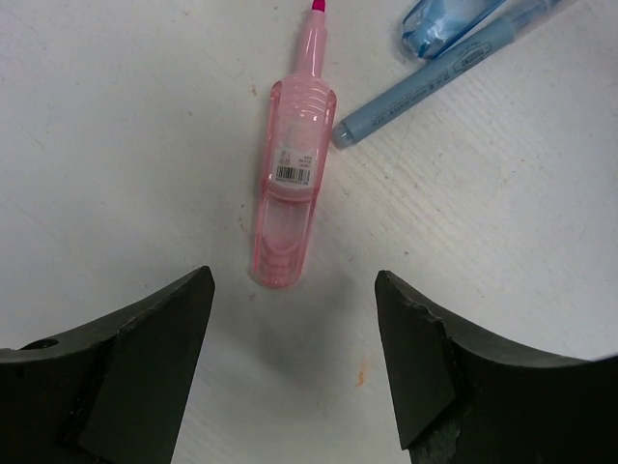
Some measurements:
The gap between the jaw tips and the blue pen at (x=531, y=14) is about 5.6 in.
